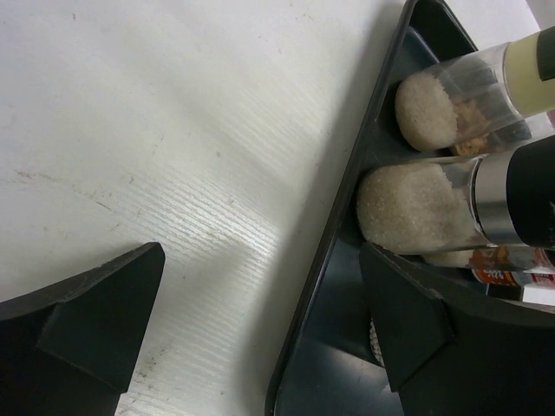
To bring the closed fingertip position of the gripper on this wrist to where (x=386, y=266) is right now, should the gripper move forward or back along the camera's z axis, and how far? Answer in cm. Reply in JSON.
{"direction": "back", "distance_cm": 3.5}

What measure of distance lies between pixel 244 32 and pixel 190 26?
3.3cm

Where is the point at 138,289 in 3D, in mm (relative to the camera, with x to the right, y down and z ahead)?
(-50, 29, 127)

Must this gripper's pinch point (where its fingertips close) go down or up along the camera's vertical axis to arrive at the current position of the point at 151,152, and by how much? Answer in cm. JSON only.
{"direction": "up", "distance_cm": 4.5}

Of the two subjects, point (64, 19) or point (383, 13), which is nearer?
point (64, 19)

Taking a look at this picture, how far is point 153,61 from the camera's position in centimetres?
16.2

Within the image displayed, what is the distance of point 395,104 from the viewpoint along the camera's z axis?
0.855ft

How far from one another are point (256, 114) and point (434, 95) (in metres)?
0.134

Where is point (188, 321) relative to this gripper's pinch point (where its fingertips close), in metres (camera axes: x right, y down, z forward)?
(-0.035, 0.036, 0.014)

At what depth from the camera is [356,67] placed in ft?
0.794

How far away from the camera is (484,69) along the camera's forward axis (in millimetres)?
210

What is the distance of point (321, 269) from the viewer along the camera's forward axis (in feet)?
0.592

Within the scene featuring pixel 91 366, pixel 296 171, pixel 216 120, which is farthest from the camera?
pixel 296 171

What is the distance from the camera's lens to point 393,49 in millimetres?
230

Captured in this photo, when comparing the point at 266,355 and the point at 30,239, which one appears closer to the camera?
the point at 30,239

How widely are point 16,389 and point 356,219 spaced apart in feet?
0.639

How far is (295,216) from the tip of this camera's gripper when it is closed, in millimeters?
58

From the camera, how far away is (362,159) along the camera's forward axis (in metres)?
0.202

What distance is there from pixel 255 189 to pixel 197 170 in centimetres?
3.5

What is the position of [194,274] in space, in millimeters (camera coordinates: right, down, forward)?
(-38, 30, 166)

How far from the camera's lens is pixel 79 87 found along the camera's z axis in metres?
0.143

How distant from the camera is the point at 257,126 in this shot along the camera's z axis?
19.2 centimetres

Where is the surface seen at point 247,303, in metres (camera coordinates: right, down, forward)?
(-0.013, 0.049, 0.181)

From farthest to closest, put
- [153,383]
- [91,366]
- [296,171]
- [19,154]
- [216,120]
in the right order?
[296,171] > [216,120] > [153,383] > [19,154] > [91,366]

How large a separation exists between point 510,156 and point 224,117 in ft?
0.477

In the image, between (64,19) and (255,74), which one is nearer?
(64,19)
